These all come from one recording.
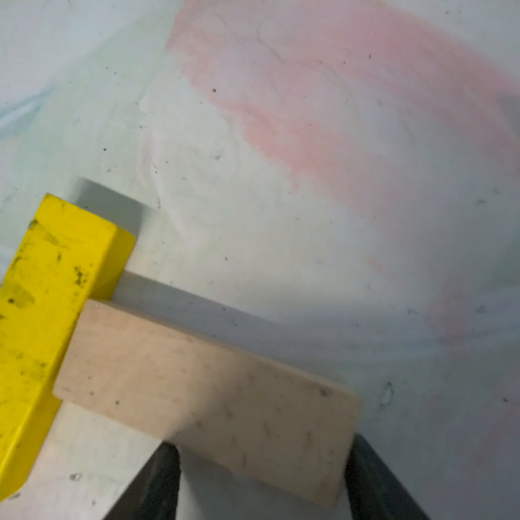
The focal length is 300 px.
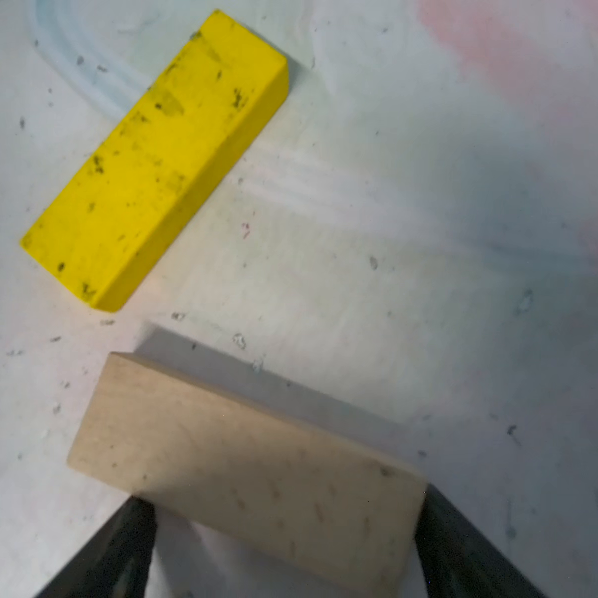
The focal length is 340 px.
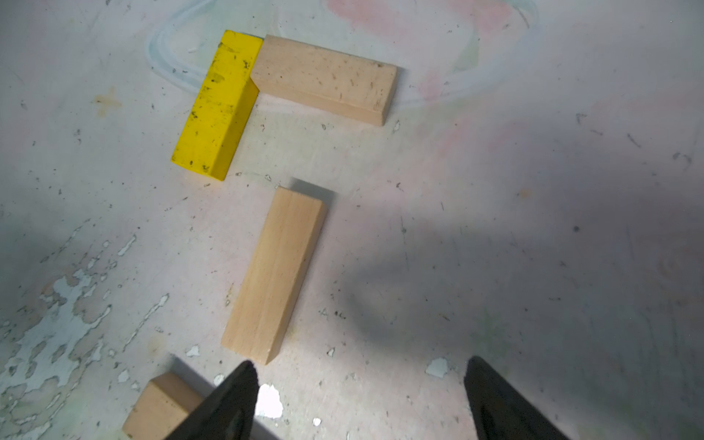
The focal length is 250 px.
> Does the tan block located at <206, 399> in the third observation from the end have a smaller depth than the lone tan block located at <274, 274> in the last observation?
Yes.
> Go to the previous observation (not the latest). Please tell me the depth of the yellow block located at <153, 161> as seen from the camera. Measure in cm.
10.1 cm.
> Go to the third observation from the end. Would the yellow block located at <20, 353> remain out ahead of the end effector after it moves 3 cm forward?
No.
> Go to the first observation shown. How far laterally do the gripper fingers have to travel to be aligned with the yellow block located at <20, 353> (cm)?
7.7 cm left.
